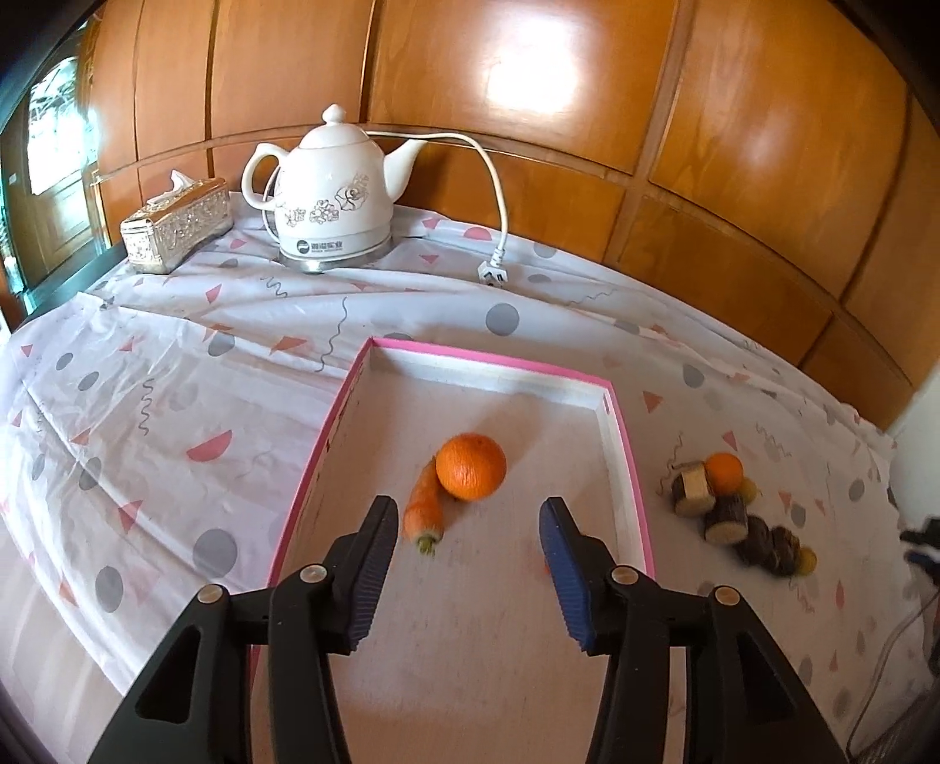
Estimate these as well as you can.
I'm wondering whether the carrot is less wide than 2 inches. Yep.
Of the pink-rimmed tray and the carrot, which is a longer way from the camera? pink-rimmed tray
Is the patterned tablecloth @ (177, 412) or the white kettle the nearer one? patterned tablecloth
